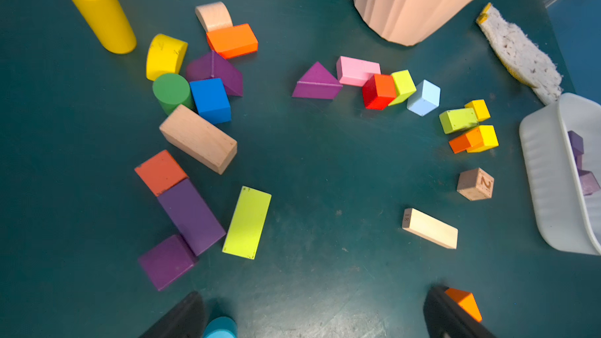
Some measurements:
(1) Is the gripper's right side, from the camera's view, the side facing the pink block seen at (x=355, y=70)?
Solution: yes
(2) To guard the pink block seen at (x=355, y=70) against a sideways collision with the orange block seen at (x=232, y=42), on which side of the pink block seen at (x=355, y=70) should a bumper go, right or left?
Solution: left
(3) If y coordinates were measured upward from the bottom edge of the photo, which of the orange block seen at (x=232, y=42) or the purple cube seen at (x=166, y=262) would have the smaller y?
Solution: the purple cube
